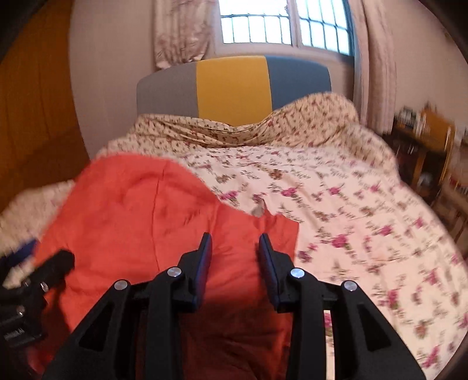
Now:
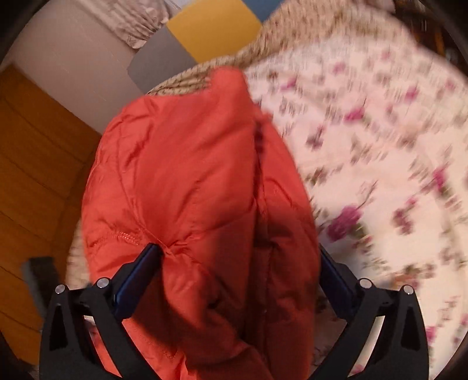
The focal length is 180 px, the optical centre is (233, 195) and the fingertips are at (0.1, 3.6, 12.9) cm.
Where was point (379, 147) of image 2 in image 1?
[354, 272]
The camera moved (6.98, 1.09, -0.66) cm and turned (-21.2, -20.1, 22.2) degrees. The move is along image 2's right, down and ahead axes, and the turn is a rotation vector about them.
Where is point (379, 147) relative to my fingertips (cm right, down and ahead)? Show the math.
In image 1: (354, 272)
Lens distortion: too large to triangulate
Depth by eye ≈ 11.2 cm
Right of the camera ≈ 12.4 cm
Down from the camera ≈ -4.1 cm
Offset = (right, down, depth) − fingertips = (12.4, -4.1, 11.2) − (0.1, 3.6, 12.9) = (12.3, -7.7, -1.7) cm
Between the fingers? no
